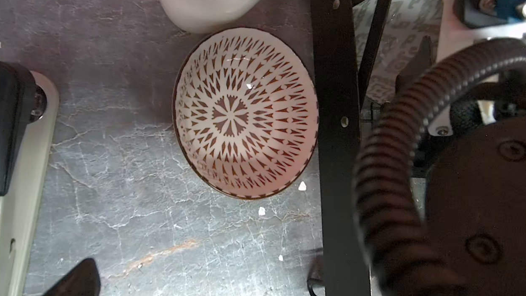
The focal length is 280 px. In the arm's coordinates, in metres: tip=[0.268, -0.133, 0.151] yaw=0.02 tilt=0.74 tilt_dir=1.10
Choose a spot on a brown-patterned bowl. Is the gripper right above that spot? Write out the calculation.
Brown-patterned bowl: at (244, 96)
Going straight down, the gripper lands at: (164, 210)
Error right in the picture ~ 0.062 m
Error up in the picture ~ 0.087 m
Picture right, in the arm's axes = (cos(yaw), sin(yaw)) = (cos(0.02), sin(0.02)) = (1.000, 0.020)
Picture up, in the arm's axes = (-sin(yaw), cos(yaw)) = (-0.020, 1.000)
Move = error right * picture right + error up * picture up = 0.062 * (1.000, 0.020) + 0.087 * (-0.020, 1.000) = (0.060, 0.088) m
Target = tip + move = (0.268, -0.133) + (0.060, 0.088) = (0.328, -0.045) m
Length of the move = sqrt(0.060**2 + 0.088**2) = 0.107 m
Lined up (within 0.02 m)? 0.107 >= 0.02, so no
